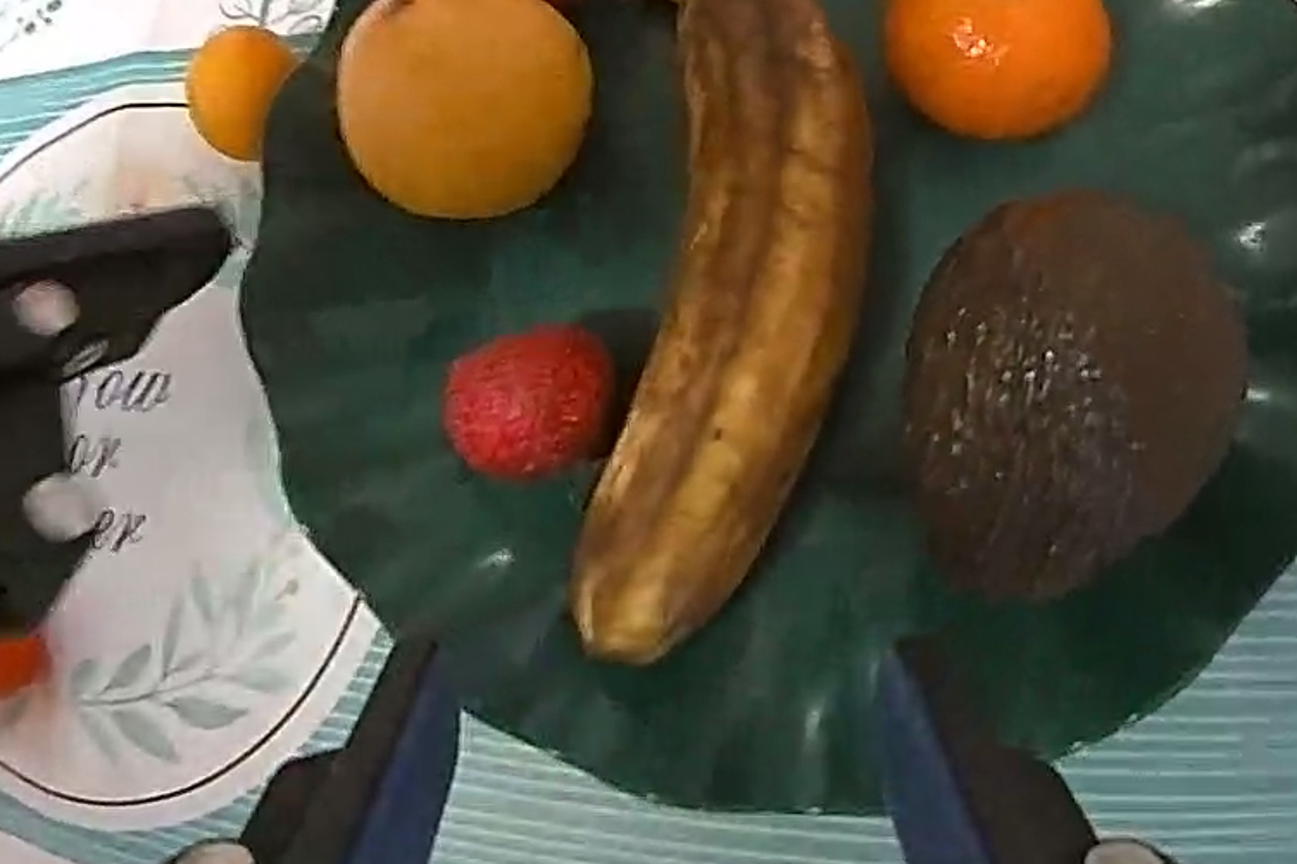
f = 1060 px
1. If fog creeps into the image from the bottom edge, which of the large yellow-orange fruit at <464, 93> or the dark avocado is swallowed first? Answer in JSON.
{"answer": "the dark avocado"}
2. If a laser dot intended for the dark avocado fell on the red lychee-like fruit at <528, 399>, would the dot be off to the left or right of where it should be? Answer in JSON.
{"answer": "left"}
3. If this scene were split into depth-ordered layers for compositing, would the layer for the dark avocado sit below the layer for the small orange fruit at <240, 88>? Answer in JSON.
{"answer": "no"}
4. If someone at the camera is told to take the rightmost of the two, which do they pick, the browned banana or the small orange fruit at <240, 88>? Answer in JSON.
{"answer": "the browned banana"}
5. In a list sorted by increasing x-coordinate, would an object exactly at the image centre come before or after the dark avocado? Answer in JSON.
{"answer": "before"}
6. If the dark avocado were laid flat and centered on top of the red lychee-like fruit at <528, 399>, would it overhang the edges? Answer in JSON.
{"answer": "yes"}
